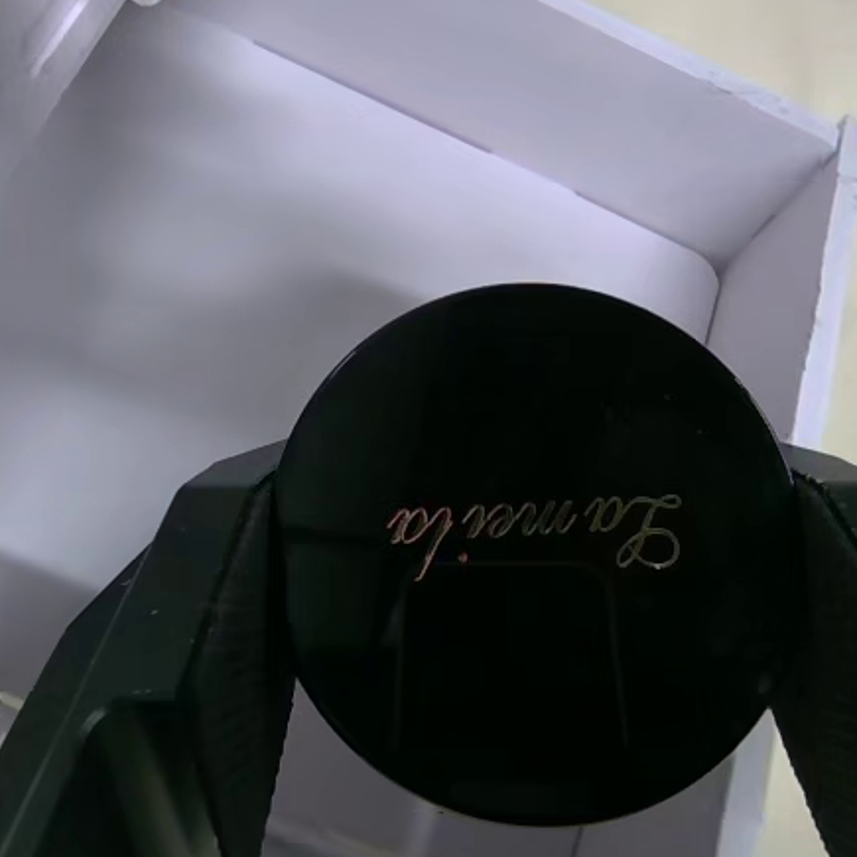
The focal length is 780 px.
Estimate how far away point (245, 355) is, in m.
0.147
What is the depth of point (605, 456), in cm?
7.5
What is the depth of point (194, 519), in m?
0.071
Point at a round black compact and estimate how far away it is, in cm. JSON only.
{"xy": [542, 558], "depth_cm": 7.4}
